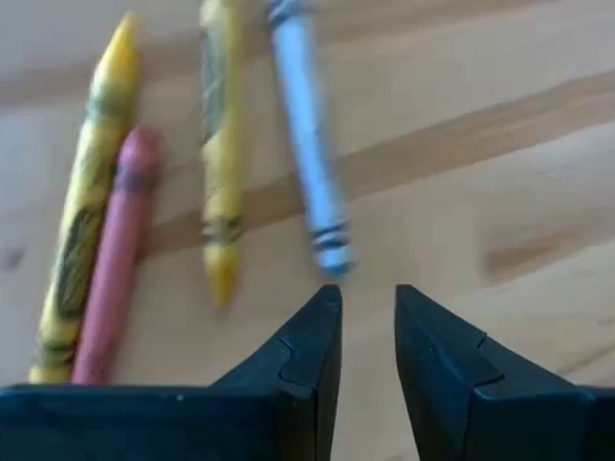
Say the depth of pixel (187, 364). Measure in inches. Format: JSON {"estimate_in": 4.7}
Depth of pixel (8, 48) from the viewer? Measure in inches. Format: JSON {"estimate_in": 3.9}
Compared with pixel (217, 176), is pixel (606, 281) farther from the camera? Format: JSON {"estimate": true}
distance camera pixel (24, 176)
Measure in inches. Format: JSON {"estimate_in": 4.1}
